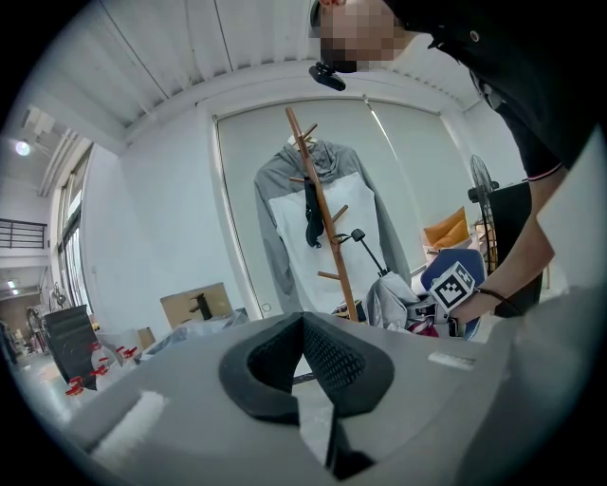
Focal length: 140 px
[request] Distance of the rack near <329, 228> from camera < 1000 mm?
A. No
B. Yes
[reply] B.
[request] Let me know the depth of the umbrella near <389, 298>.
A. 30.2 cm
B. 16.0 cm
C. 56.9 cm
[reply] A.
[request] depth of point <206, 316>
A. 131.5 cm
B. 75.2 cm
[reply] B.
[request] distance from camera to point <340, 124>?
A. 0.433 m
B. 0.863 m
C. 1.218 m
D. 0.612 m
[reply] C.
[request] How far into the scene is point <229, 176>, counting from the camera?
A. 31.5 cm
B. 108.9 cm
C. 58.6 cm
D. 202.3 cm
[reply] B.
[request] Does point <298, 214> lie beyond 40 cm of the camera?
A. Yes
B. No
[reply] A.
